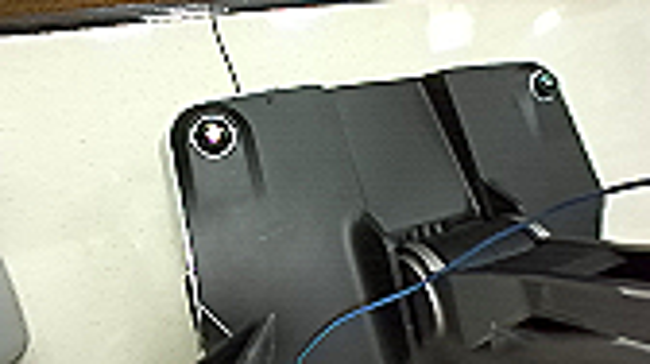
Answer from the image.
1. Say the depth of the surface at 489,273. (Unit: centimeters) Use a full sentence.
Measured from the camera, the surface at 489,273 is 32.8 cm away.
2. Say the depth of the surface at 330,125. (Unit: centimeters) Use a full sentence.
Measured from the camera, the surface at 330,125 is 47.5 cm away.
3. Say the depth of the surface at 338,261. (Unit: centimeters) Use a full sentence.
Measured from the camera, the surface at 338,261 is 43.4 cm away.
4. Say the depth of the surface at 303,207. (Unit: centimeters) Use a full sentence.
Measured from the camera, the surface at 303,207 is 44.4 cm away.
